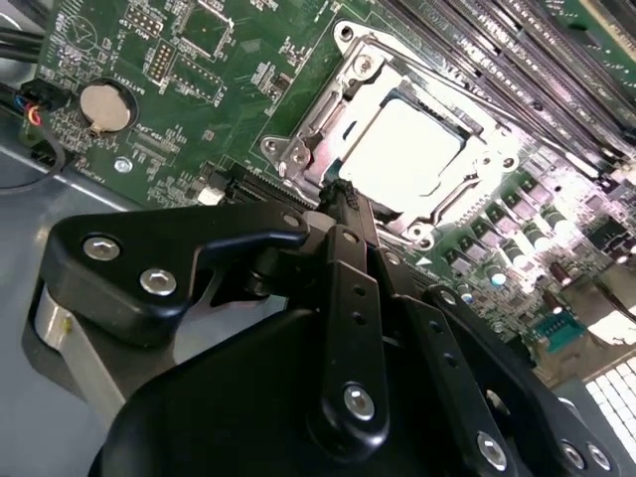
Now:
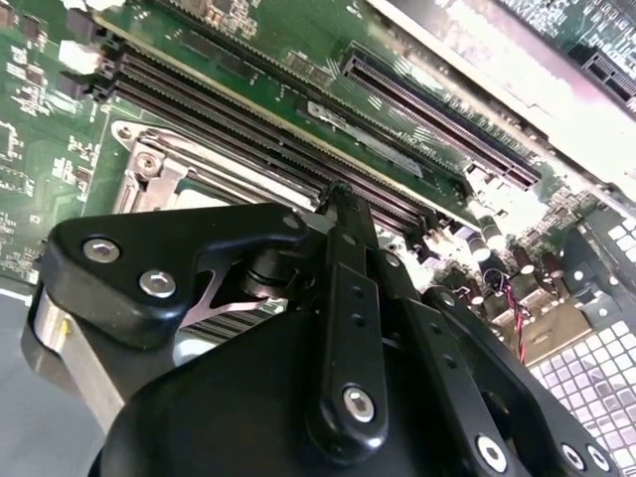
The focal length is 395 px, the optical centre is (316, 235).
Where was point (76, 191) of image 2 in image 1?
[266, 102]
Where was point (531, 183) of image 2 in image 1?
out of view
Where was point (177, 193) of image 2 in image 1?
[381, 106]
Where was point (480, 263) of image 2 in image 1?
out of view
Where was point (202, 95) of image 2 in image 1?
out of view
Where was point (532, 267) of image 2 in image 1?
out of view
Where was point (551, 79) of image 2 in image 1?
out of view
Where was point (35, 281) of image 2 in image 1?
hidden
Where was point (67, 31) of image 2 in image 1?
out of view
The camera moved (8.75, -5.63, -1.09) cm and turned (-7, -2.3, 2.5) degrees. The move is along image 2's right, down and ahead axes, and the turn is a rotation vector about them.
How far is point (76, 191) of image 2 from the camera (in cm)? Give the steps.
In image 1: (266, 102)
Lens distortion: small
Without the rotation = (266, 102) rotated by (7, 2.3, -2.5) degrees = (273, 49)
Parallax in x = 273 − 76 = 197 px
Pixels from centre = 273 − 316 = -43 px
Depth = (focal length × move right − pixels from centre × move ahead) ÷ parallax = (395 × 8.75 − (-43) × (-1.09)) ÷ 197 = (3456.25 − 46.87) ÷ 197 = 3409.38 ÷ 197 = 17.3 cm
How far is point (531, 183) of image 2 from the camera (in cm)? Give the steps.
In image 1: out of view, so can't triangulate
Estimated depth ≈ 15.6 cm
